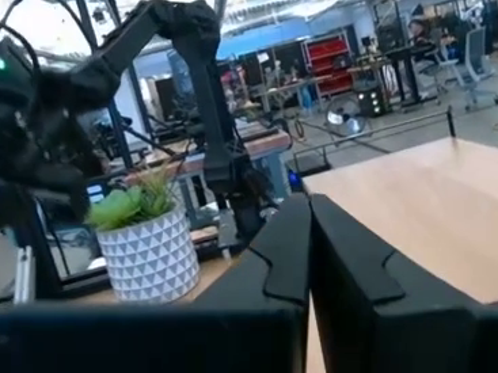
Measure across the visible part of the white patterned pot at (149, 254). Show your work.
Physical span ≈ 12.1 cm
Opposite edges: (109, 274), (192, 249)
Span in the image = √((192 − 109)² + (274 − 249)²) = 87 px
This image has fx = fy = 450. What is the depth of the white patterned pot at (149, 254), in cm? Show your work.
Depth = focal length × physical span ÷ span in the image = 450 × 12.1 ÷ 87 = 62.6 cm
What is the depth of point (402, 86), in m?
5.509
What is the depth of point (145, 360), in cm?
3.5
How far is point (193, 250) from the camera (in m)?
0.677
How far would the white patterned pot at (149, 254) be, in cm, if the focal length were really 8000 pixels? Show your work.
Depth = focal length × physical span ÷ span in the image = 8000 × 12.1 ÷ 87 = 1112.6 cm
